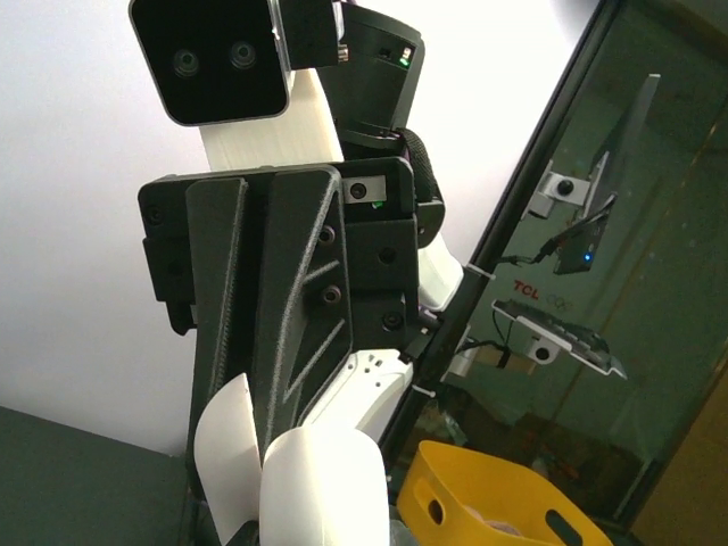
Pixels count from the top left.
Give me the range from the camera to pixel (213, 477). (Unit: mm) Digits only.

102

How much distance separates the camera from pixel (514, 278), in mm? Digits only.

2867

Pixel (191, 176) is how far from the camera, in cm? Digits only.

17.5

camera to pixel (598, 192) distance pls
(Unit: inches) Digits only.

25.6

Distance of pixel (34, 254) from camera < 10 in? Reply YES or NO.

NO

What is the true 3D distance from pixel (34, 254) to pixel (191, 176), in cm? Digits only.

58.4

